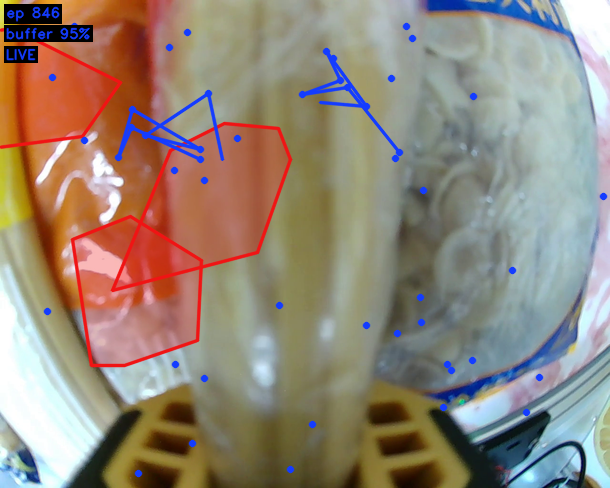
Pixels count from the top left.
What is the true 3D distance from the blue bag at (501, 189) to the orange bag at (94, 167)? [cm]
11.9

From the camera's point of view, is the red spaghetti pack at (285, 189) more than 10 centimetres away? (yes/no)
no

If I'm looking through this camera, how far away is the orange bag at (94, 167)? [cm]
7.4

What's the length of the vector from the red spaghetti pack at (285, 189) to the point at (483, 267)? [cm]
8.0

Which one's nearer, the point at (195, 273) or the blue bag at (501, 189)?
point at (195, 273)

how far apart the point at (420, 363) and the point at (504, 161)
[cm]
7.4

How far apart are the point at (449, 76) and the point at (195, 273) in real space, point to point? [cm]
8.3

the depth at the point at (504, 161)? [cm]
7.8

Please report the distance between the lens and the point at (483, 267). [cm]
8.8

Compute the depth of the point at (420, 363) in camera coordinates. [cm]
9.8

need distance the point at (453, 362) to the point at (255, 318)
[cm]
9.1

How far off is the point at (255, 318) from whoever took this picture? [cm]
4.5

